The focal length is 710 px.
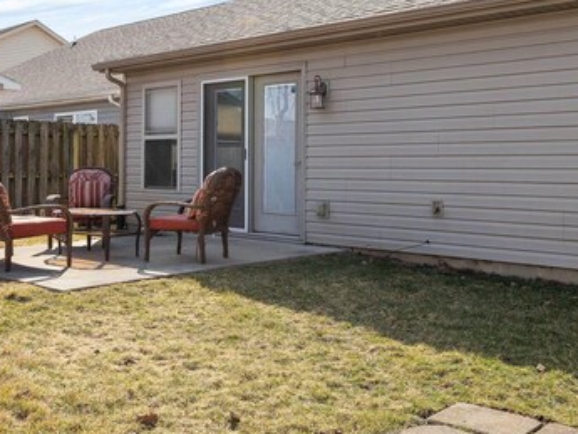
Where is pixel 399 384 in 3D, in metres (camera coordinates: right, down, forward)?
(0.60, 0.91, 3.91)

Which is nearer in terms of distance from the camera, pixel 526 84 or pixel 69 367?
pixel 69 367

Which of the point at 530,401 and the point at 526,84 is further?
the point at 526,84

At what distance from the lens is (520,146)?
23.3ft

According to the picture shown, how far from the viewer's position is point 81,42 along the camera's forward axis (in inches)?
772

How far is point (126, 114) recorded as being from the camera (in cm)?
1084

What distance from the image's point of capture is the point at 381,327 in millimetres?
5168

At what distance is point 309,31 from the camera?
26.6ft

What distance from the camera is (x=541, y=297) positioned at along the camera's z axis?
249 inches

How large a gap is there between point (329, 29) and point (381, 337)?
13.9ft

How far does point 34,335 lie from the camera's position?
4.62 meters

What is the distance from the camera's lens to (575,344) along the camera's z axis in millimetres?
4880

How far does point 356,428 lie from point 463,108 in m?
4.94

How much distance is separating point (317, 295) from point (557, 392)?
257 centimetres

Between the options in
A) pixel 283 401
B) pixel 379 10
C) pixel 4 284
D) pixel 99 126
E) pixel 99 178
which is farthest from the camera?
pixel 99 126

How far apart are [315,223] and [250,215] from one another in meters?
1.17

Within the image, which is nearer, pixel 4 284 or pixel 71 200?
pixel 4 284

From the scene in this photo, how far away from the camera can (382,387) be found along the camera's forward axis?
3.84 meters

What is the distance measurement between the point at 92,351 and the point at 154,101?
6.75m

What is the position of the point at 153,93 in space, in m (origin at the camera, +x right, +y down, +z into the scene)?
(-2.05, -1.87, 10.52)

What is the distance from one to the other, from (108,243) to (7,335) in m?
3.06

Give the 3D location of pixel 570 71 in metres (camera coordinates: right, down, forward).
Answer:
(2.61, -1.36, 6.75)

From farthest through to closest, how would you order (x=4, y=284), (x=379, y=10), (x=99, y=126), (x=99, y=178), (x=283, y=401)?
(x=99, y=126)
(x=99, y=178)
(x=379, y=10)
(x=4, y=284)
(x=283, y=401)
